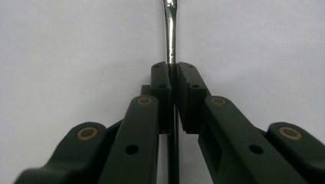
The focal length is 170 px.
Operator: Give the depth of the point at 307,31 relative to the camera. Measure in inches. Number only.
Robot: 4
Operator: Give the depth of the thin shiny metal rod at pixel 171,31 relative to the camera. Measure in inches. Number only.
Robot: 4
Operator: Give the depth of the point at 21,41 relative to the camera. Measure in inches. Number only.
Robot: 4
Operator: Give the depth of the point at 140,80 relative to the camera. Measure in inches. Number only.
Robot: 4
Operator: Give the depth of the point at 221,117 relative to the camera. Measure in inches. Number only.
Robot: 3
Operator: Give the depth of the point at 54,55 relative to the camera. Measure in inches. Number only.
Robot: 4
Operator: The point at 54,55 from the thin shiny metal rod at pixel 171,31, distance? Measure in inches. Number only.
Robot: 3
